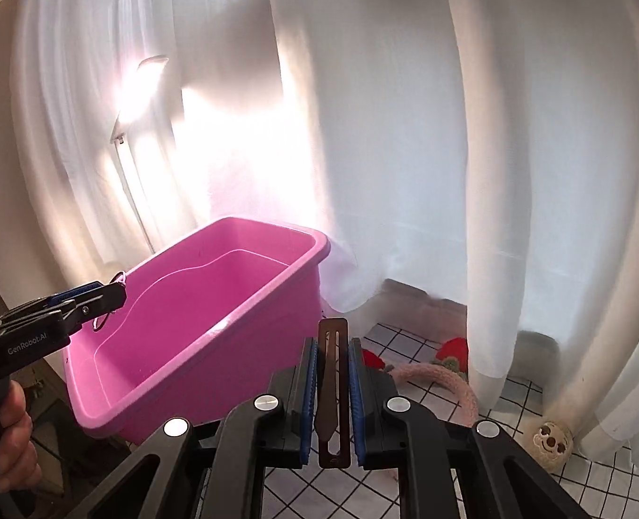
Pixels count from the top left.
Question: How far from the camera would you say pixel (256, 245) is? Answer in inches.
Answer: 18.3 inches

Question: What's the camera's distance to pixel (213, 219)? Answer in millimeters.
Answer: 478 millimeters

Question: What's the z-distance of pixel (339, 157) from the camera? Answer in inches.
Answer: 11.6 inches

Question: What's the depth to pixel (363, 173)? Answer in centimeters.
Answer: 32.2 centimeters

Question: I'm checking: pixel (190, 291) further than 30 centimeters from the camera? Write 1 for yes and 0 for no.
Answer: 1

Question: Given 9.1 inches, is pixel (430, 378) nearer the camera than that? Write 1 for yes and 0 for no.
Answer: 0

